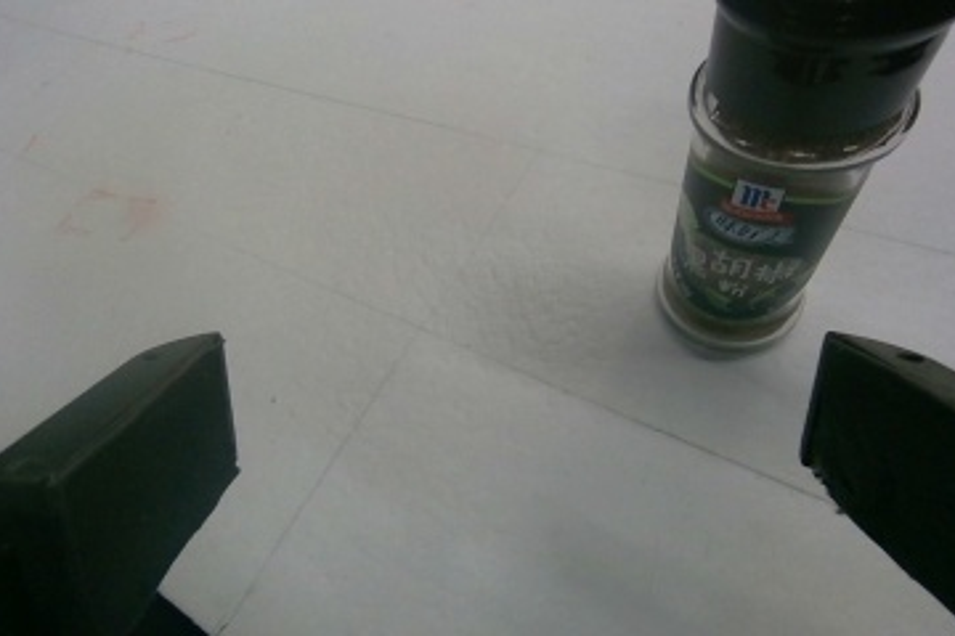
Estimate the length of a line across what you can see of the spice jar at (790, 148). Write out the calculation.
True size ≈ 3.9 cm
Endpoints: (691, 98), (861, 184)
Size in the image = √((861 − 691)² + (184 − 98)²) = 191 px
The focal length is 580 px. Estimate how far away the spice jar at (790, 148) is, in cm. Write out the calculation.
Distance = focal length × true size / size in the image = 580 × 3.9 / 191 = 11.8 cm
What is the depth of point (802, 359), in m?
0.170
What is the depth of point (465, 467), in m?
0.171
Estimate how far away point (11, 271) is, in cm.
25.6
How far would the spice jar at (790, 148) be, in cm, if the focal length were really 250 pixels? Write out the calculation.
Distance = focal length × true size / size in the image = 250 × 3.9 / 191 = 5.1 cm
